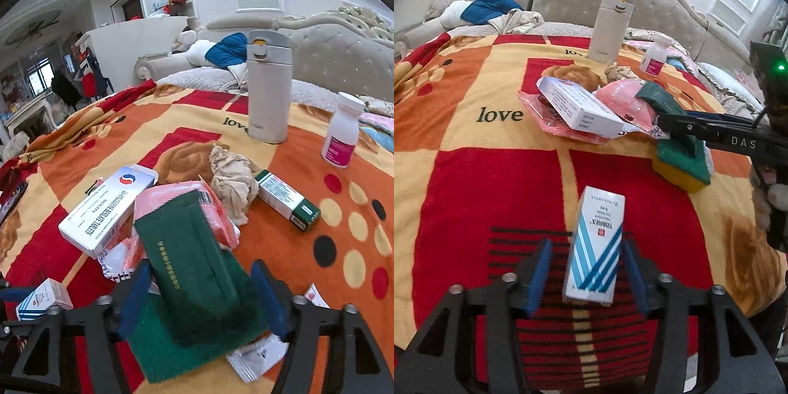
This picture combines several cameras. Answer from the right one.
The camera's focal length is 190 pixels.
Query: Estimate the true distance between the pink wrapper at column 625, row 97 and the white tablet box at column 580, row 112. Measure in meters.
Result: 0.076 m
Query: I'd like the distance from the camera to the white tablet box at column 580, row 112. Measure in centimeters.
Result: 12.3 cm
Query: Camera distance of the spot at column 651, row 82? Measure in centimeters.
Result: 18.0 cm
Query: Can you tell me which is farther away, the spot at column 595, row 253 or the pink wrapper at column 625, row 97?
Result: The pink wrapper at column 625, row 97
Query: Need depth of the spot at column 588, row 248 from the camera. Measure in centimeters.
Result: 10.4 cm
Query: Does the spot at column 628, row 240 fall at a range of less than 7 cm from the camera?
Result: No
